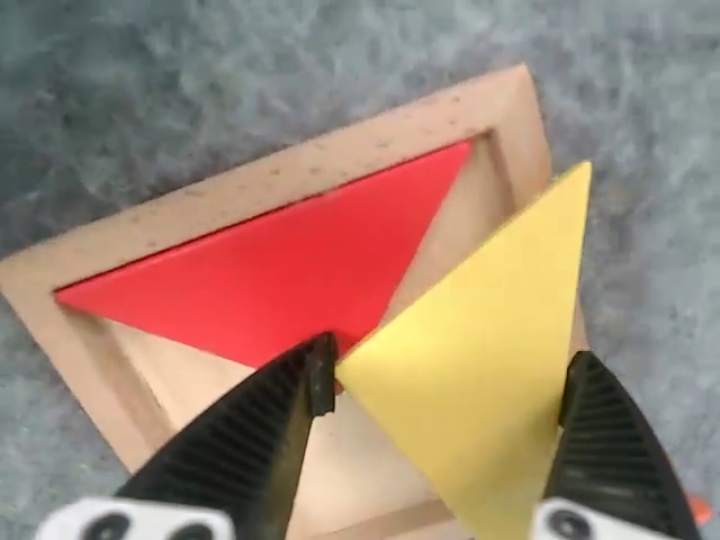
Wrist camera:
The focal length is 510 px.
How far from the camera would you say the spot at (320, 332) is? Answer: ~5 in
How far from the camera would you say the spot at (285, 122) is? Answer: ~4 in
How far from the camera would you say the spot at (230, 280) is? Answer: ~5 in
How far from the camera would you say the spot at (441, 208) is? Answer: ~5 in
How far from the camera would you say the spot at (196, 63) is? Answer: ~4 in
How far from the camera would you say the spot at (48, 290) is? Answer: ~5 in
